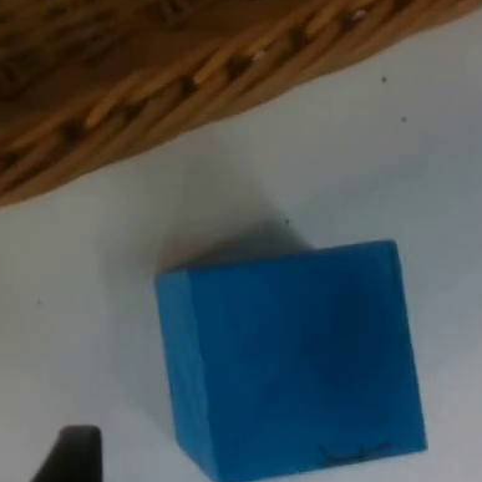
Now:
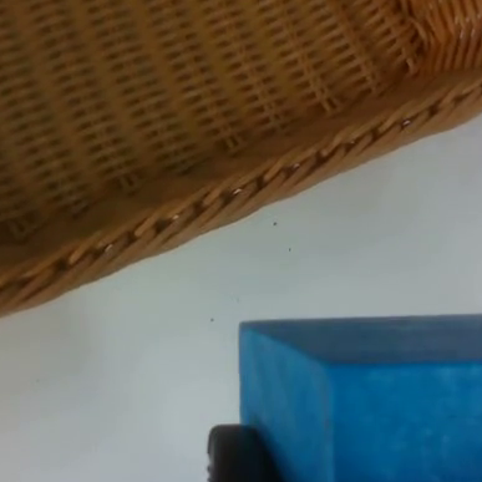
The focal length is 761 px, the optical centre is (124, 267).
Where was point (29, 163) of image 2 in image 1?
out of view
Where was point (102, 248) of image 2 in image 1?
[140, 103]
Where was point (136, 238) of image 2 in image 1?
[196, 86]
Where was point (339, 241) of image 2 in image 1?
[474, 106]
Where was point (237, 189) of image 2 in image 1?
[361, 10]
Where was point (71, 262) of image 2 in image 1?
[89, 125]
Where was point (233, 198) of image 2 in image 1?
[355, 24]
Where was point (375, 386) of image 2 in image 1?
moved
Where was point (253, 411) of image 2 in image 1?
on the gripper
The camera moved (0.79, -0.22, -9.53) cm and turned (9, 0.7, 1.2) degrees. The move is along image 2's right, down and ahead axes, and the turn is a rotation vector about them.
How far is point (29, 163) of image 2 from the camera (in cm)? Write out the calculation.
Same point in image 1: out of view, so can't triangulate
Estimated depth: about 31.0 cm
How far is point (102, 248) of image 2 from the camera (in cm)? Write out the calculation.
Same point in image 1: (140, 103)
Lens distortion: small
Without the rotation = (140, 103) rotated by (-9, -0.7, -1.2) degrees = (128, 225)
Parallax in x = 128 - 102 = 26 px
Pixels from centre = 128 - 124 = 4 px
Depth = (focal length * move right - pixels from centre * move ahead) / parallax = (761 * 0.79 - 4 * (-9.53)) / 26 = (601.19 - (-38.12)) / 26 = 639.31 / 26 = 24.6 cm
